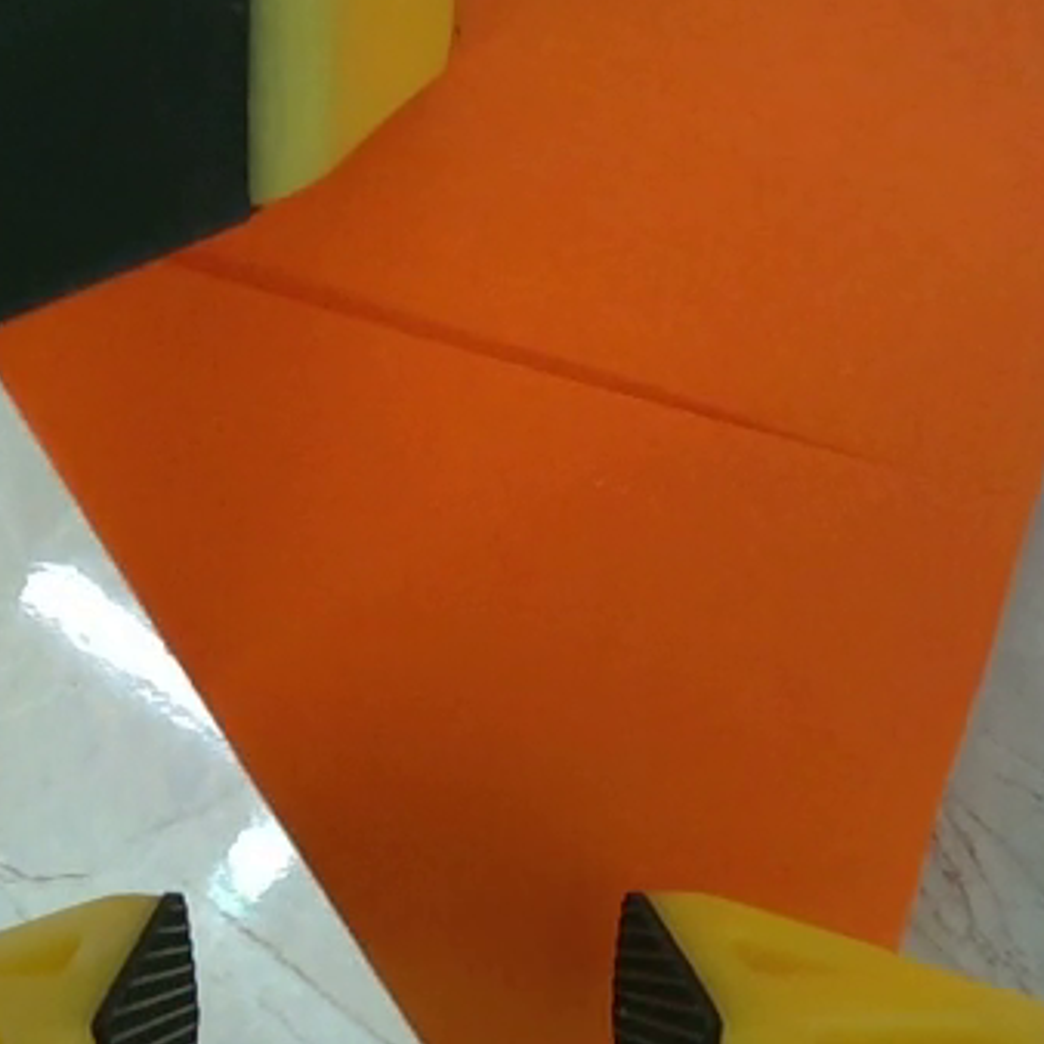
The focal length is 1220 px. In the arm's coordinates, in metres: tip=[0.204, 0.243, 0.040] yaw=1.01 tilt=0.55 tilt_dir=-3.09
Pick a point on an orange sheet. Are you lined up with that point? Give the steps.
Orange sheet: at (566, 480)
Where the gripper would land: (505, 840)
Error right in the picture ≈ 0.006 m
Error up in the picture ≈ 0.037 m
Picture right, in the arm's axes = (cos(yaw), sin(yaw)) = (cos(1.01), sin(1.01)) = (0.532, 0.847)
Picture up, in the arm's axes = (-sin(yaw), cos(yaw)) = (-0.847, 0.532)
Move = error right × picture right + error up × picture up = 0.006 × (0.532, 0.847) + 0.037 × (-0.847, 0.532) = (-0.028, 0.025) m
New position = tip + move = (0.204, 0.243) + (-0.028, 0.025) = (0.176, 0.268) m
Distance to move = √((-0.028)² + 0.025²) = 0.038 m
Lined up (within 0.02 m)? 0.038 ≥ 0.02, so no
